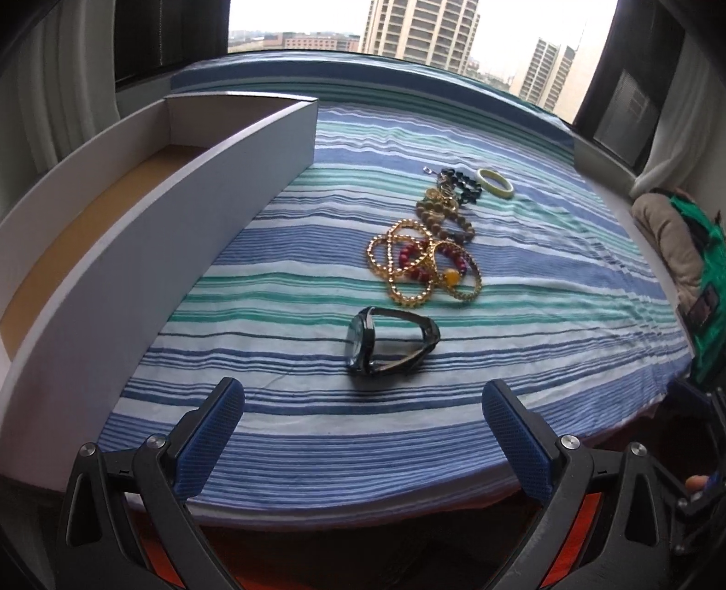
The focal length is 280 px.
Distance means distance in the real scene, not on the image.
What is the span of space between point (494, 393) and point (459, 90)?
79.0 cm

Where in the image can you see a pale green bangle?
[495,183]

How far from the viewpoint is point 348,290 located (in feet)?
0.828

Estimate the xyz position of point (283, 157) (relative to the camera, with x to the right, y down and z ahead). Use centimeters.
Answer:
(-9.2, -16.0, 29.5)

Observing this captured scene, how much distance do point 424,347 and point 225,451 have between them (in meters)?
0.164

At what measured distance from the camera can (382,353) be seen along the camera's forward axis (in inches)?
8.67

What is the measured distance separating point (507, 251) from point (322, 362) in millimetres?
269

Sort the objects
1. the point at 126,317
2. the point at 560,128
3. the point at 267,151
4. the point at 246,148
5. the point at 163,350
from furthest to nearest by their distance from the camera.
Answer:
the point at 560,128 > the point at 267,151 > the point at 246,148 > the point at 163,350 > the point at 126,317

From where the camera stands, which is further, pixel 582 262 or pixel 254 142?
pixel 582 262

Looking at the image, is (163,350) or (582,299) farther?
(582,299)

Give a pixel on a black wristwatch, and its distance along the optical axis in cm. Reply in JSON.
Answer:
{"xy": [392, 347], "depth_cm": 22.5}

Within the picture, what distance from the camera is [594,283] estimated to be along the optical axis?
0.340 meters

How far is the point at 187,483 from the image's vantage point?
58 millimetres

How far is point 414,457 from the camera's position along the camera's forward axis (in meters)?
0.173

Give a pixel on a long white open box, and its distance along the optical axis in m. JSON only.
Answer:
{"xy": [134, 244], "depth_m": 0.141}

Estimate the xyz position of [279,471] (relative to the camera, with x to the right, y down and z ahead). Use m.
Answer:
(-0.054, 0.114, 0.154)

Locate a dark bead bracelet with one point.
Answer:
(461, 184)

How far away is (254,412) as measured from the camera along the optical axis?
17.5 cm

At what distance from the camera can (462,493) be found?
16.0 cm

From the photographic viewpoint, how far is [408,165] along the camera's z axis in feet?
1.384

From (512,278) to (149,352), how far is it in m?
0.374
